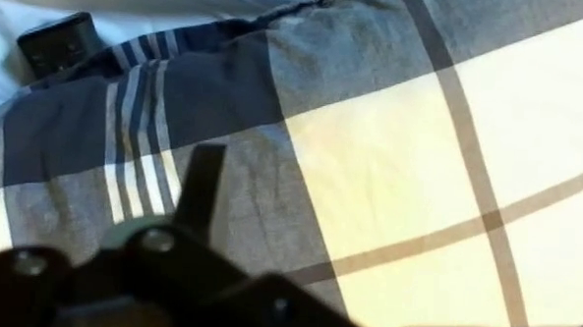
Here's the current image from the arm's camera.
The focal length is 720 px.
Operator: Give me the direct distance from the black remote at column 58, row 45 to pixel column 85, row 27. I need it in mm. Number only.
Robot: 21
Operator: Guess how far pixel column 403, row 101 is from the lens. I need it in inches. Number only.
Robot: 13.2
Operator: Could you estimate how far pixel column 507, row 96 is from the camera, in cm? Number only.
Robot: 33.6
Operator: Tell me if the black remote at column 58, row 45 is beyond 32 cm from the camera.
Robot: Yes.
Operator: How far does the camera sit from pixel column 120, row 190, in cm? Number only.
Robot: 35.9
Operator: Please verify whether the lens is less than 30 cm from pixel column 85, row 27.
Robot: No.
